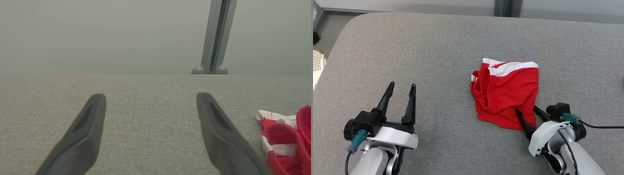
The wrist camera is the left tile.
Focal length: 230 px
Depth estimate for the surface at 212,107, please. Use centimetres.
Around 9.5 centimetres

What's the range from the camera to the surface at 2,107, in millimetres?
Around 334 millimetres

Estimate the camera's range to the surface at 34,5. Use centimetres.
Around 63.5 centimetres

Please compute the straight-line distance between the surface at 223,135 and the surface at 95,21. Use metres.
Around 0.650 metres

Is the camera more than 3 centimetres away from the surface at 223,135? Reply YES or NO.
YES

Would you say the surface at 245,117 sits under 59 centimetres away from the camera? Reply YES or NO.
YES

